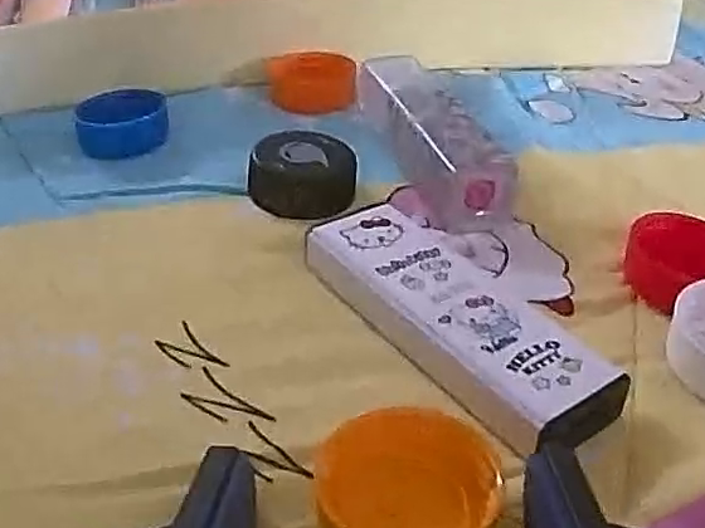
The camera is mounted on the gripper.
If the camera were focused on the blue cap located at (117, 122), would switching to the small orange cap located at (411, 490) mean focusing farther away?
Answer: no
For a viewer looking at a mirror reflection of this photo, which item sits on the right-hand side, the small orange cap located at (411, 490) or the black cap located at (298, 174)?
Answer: the black cap
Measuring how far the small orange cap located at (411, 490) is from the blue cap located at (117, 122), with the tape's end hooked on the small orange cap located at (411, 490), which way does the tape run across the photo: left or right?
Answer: left
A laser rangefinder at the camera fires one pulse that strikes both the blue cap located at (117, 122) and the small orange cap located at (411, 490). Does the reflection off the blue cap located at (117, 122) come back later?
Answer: yes
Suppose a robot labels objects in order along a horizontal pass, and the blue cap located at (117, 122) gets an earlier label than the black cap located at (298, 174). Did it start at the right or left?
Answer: left
